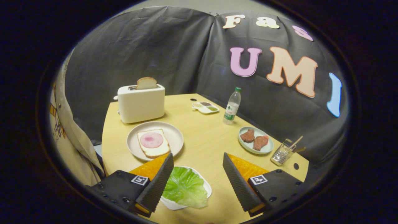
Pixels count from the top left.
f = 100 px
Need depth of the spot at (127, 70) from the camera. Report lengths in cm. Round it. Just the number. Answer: 61
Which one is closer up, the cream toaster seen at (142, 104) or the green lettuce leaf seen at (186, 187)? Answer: green lettuce leaf
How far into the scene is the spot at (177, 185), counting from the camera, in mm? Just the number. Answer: 207
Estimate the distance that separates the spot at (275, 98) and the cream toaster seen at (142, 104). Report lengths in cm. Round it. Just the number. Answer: 73
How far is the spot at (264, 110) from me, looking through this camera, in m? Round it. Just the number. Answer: 0.60
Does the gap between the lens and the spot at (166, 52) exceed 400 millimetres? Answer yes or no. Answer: yes
